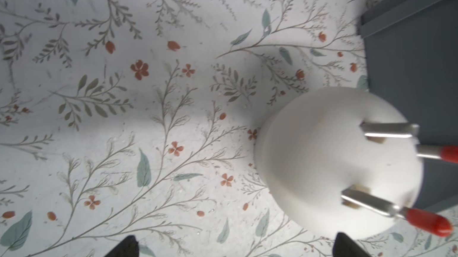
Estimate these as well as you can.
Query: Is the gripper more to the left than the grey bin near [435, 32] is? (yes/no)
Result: Yes.
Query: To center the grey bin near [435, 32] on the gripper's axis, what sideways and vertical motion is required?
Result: It's 19.0 cm right and 8.2 cm up in the gripper's frame.
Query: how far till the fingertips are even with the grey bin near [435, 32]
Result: Around 14.4 cm forward.
